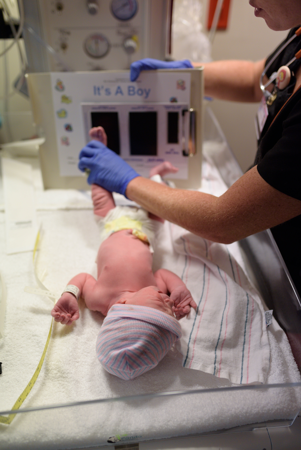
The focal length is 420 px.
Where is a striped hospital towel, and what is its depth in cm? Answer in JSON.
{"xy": [220, 312], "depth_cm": 68.2}
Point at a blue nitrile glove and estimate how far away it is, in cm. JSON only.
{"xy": [156, 65], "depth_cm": 88.1}
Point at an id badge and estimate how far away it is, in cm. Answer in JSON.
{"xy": [261, 117], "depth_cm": 81.4}
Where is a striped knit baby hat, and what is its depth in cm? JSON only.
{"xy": [134, 339], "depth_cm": 59.4}
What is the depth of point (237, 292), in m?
0.695
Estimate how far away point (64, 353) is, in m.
0.643
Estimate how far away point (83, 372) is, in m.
0.625
